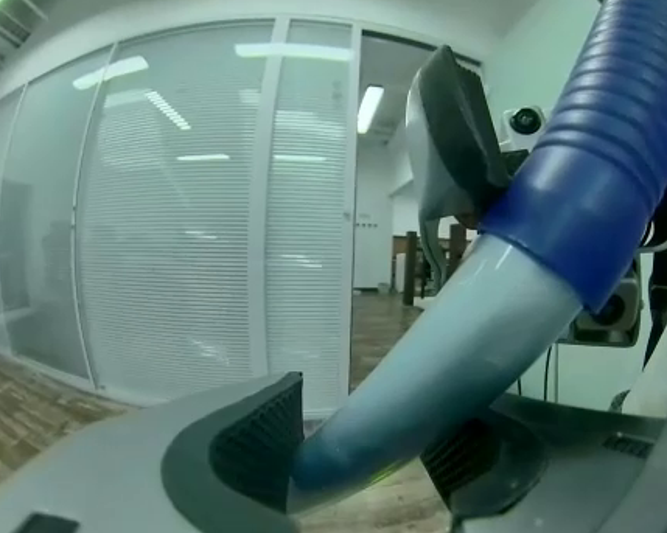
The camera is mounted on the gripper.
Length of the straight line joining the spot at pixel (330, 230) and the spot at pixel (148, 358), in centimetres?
About 138.7 centimetres
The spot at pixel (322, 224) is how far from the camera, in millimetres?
About 1266 millimetres
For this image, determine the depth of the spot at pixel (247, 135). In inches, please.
About 46.3 inches
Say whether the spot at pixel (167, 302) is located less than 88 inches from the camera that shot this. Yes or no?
Yes
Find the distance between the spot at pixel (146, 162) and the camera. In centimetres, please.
About 113.4 centimetres
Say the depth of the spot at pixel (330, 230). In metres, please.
About 1.272 metres
